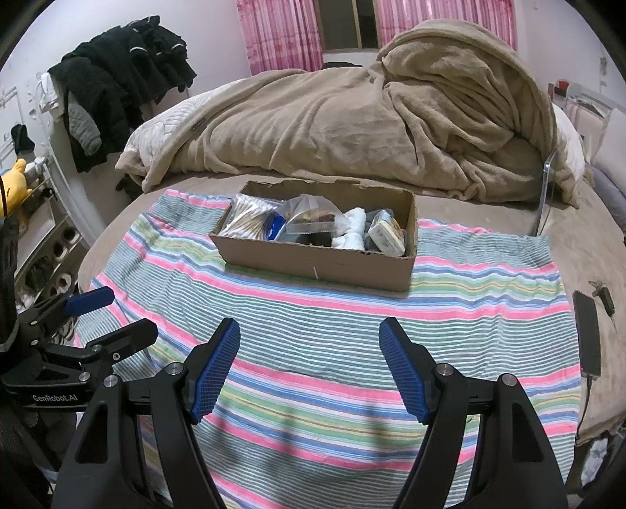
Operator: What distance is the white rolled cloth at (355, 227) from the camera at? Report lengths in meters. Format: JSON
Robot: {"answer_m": 0.278}
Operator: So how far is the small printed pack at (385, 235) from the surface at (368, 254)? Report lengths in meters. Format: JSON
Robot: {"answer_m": 0.040}
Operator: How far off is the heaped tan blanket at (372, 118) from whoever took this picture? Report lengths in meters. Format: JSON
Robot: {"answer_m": 0.424}
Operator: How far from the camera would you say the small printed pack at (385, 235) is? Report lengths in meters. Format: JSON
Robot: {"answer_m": 0.258}
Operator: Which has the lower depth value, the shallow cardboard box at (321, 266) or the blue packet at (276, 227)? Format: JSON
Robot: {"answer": "shallow cardboard box"}
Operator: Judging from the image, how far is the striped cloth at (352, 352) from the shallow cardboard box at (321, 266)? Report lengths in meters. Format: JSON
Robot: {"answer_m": 0.103}
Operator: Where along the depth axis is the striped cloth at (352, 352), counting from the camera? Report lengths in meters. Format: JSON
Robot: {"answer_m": 0.231}
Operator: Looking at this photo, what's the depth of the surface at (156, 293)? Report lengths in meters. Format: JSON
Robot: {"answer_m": 0.337}
